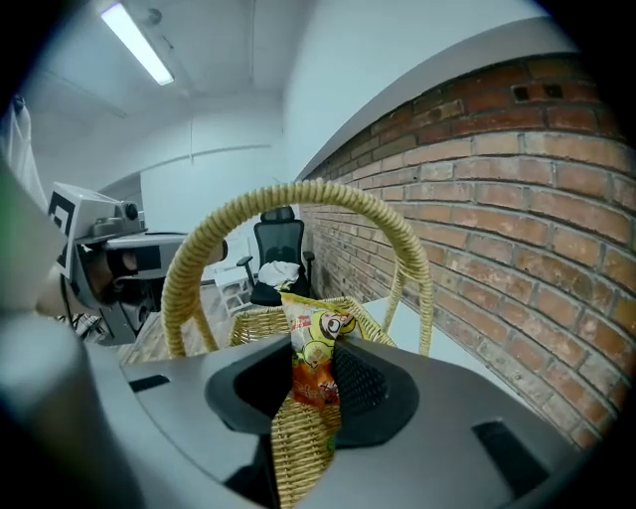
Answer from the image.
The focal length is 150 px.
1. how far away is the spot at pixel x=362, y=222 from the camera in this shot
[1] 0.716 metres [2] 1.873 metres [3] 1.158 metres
[1]
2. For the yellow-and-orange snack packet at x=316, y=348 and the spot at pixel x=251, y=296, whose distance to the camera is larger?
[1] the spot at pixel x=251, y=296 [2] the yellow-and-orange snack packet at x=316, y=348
[1]
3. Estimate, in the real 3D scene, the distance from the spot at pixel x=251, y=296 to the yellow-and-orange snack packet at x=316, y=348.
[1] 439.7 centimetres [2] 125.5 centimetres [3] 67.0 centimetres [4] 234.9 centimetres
[2]
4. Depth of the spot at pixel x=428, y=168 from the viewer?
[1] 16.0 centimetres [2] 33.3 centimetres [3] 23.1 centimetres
[2]
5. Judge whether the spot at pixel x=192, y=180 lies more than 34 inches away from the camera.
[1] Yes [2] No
[1]
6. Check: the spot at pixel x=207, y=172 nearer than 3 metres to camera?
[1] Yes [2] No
[1]
